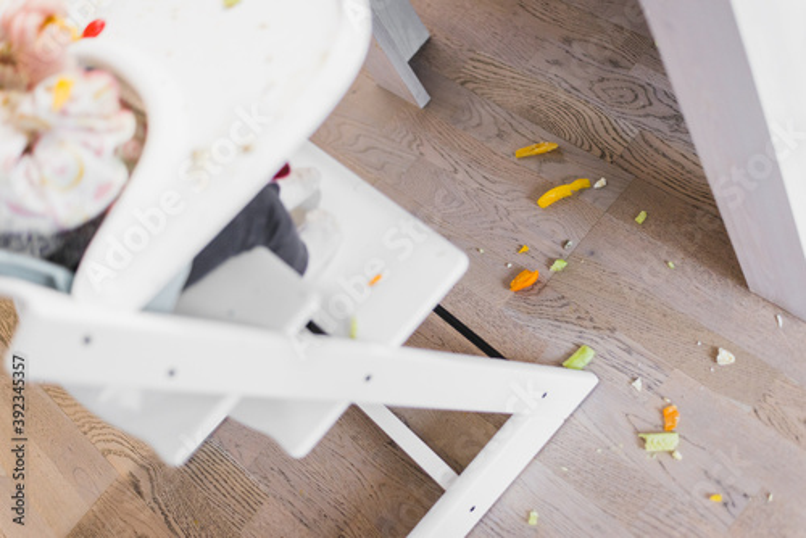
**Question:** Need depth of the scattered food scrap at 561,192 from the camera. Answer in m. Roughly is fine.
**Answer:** Looks like 1.58 metres.

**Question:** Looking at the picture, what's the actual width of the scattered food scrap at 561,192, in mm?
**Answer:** Around 16 millimetres across.

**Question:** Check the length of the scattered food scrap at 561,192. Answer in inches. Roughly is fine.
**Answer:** Estimated 3 inches.

